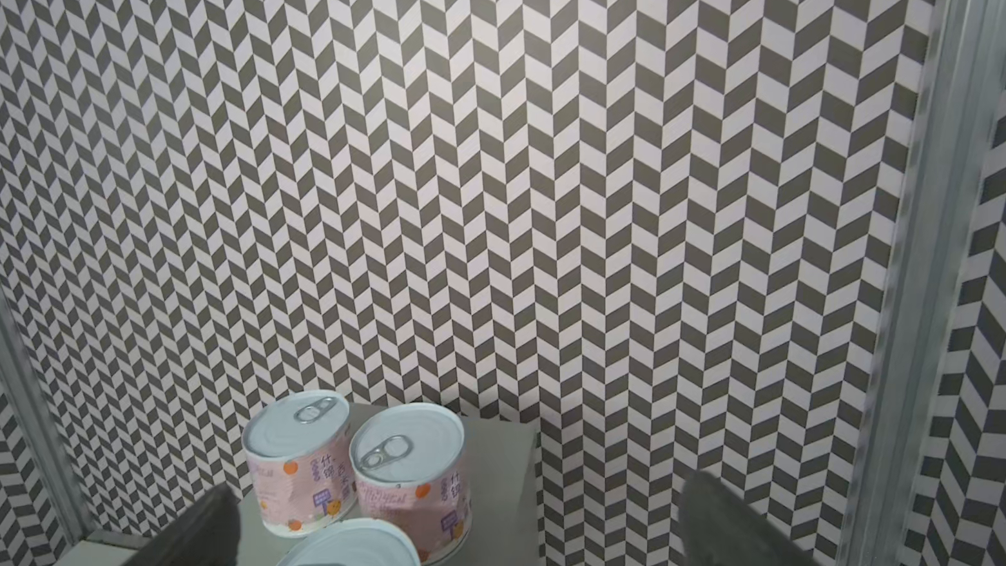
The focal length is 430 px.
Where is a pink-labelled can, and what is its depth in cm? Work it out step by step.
Position in the image: (407, 449)
Endpoints: (359, 491), (467, 480)
Size in the image = √((467 - 359)² + (491 - 480)²) = 109 px
Real size ≈ 6.6 cm
Distance = focal length × real size / size in the image = 430 × 6.6 / 109 = 26.0 cm
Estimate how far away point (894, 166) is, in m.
0.359
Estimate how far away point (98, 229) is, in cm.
62.3
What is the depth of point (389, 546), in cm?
20.9
